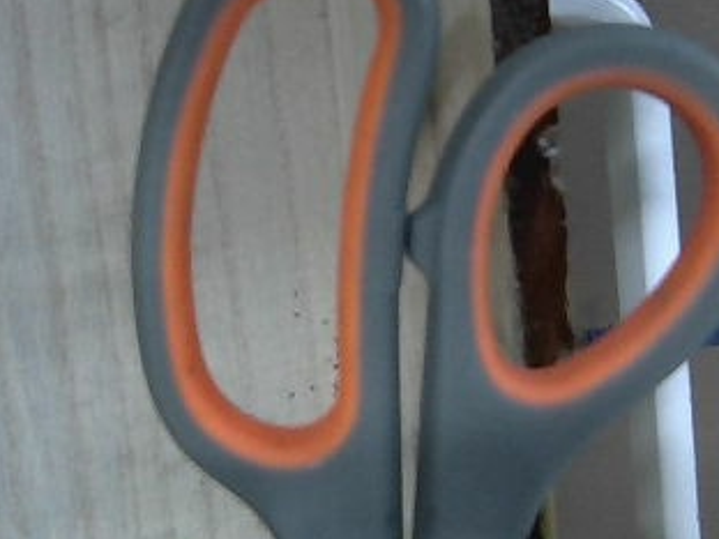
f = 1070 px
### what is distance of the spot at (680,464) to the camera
about 200 mm

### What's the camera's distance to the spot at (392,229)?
about 137 mm

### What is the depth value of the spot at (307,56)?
about 212 mm

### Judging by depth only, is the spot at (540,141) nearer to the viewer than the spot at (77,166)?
yes

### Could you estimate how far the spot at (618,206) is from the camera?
about 197 mm

